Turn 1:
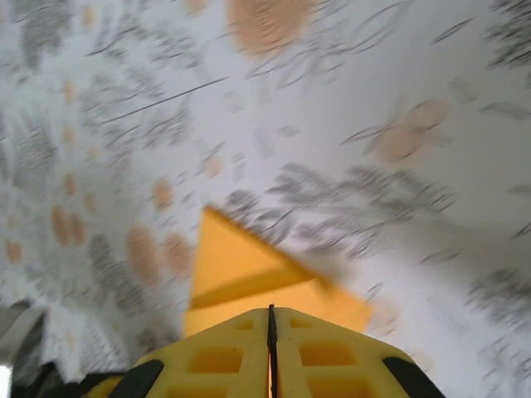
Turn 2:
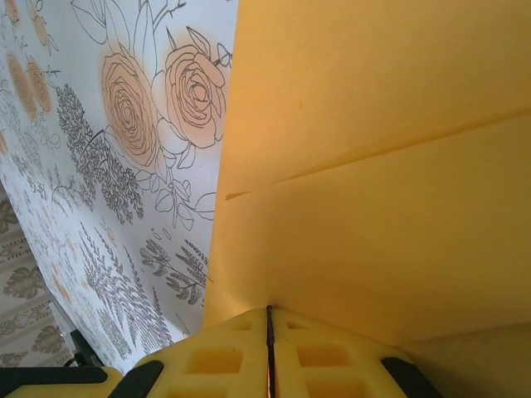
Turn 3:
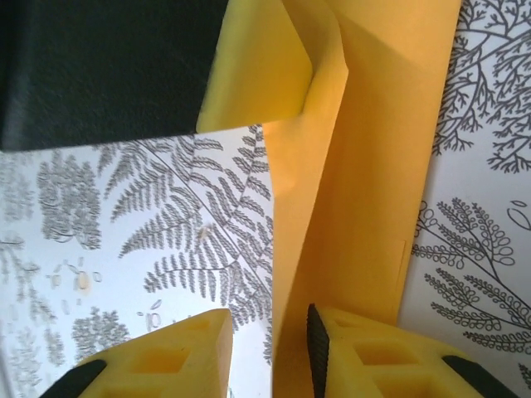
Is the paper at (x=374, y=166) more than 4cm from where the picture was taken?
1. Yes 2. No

1

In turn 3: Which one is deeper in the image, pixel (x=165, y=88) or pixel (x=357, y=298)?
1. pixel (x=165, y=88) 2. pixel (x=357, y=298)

2

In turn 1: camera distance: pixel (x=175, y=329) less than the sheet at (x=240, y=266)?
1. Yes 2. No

2

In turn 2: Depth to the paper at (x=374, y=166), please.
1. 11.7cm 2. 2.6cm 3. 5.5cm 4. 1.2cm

3

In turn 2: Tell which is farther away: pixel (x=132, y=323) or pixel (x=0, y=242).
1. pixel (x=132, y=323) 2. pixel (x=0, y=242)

2

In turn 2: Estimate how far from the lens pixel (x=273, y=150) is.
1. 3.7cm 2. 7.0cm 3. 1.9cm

2

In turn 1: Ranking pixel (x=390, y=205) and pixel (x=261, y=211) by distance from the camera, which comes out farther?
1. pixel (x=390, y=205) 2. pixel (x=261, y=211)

2

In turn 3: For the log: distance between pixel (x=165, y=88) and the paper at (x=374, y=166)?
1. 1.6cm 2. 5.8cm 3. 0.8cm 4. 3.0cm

2

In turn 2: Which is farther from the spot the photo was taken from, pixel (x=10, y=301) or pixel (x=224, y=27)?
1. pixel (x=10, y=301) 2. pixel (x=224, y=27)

1

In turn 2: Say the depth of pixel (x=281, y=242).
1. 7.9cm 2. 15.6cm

1

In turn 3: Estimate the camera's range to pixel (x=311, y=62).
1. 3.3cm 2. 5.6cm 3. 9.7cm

3

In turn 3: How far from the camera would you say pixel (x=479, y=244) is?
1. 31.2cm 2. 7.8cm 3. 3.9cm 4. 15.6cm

2

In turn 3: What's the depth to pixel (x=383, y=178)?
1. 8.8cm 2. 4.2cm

1

